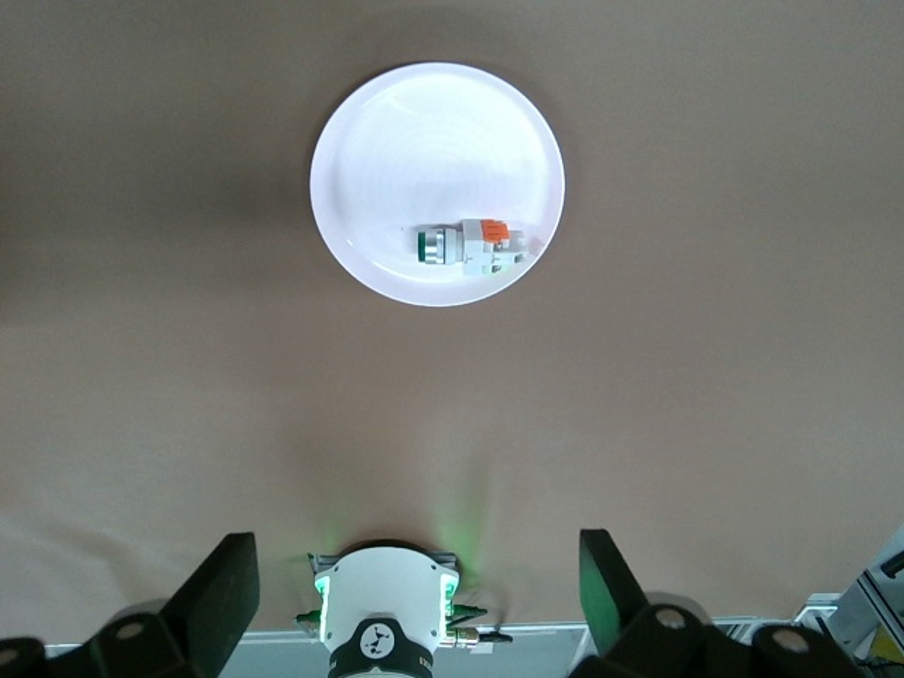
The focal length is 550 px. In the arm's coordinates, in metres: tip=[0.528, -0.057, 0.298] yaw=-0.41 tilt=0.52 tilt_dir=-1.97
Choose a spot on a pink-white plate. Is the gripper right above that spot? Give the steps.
Pink-white plate: pixel (423, 157)
Where the gripper would land: (432, 182)
Offset right in the image ≈ -0.006 m
Offset up in the image ≈ 0.018 m
Image right, in the arm's axes = (cos(yaw), sin(yaw)) = (cos(-0.41), sin(-0.41)) = (0.917, -0.399)
Image up, in the arm's axes = (-sin(yaw), cos(yaw)) = (0.399, 0.917)
Move = offset right · image right + offset up · image up = -0.006 · (0.917, -0.399) + 0.018 · (0.399, 0.917) = (0.002, 0.019) m
Goal = tip + move = (0.528, -0.057) + (0.002, 0.019) = (0.530, -0.038) m
Distance to move = √(0.002² + 0.019²) = 0.019 m
Lined up (within 0.02 m)? 0.019 < 0.02, so yes
